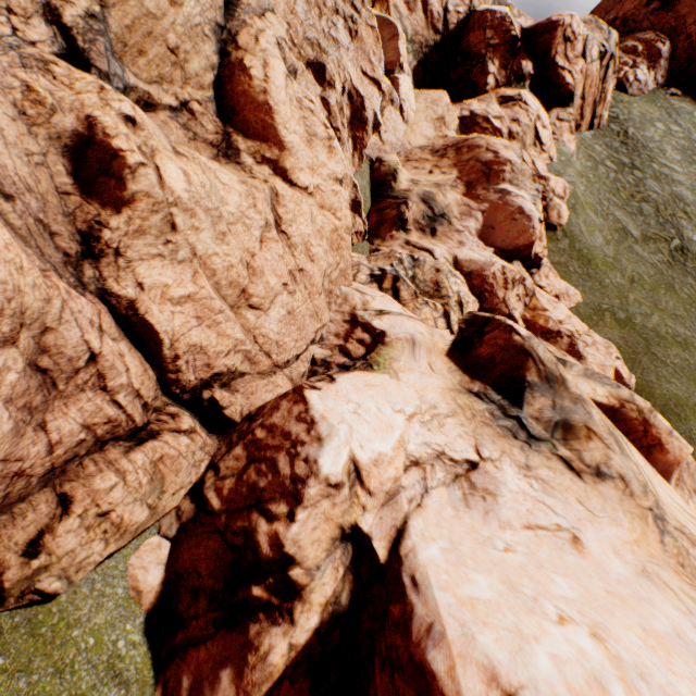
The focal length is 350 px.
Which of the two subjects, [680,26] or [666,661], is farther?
[680,26]

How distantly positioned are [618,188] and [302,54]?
21314 millimetres

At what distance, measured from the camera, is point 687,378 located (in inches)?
597

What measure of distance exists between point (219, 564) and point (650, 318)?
20.6 meters

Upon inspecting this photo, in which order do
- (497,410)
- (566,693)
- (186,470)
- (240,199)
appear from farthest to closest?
(497,410), (240,199), (186,470), (566,693)

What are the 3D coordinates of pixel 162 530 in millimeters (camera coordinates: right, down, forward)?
(-3037, 2983, 5699)

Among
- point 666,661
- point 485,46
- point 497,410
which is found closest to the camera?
point 666,661

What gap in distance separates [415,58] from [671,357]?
2170cm

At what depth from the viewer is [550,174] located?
19.2 metres

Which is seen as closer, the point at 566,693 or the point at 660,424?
the point at 566,693

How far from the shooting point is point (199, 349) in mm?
6230

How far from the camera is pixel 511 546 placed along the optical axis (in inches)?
219

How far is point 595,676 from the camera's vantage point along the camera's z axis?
339 cm

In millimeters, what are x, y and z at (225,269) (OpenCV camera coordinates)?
(-2333, -1504, 6637)

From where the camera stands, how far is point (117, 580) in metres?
5.09

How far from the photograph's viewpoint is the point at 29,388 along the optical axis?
4332 millimetres

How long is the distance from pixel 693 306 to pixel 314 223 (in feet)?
68.3

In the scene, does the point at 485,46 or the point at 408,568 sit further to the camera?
the point at 485,46

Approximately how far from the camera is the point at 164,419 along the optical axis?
6.07 meters

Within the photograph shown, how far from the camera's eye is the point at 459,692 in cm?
320

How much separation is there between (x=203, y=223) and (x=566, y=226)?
1856 centimetres

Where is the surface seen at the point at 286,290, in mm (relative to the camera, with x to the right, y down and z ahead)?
(-1351, -1255, 7652)

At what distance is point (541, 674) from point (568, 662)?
349mm
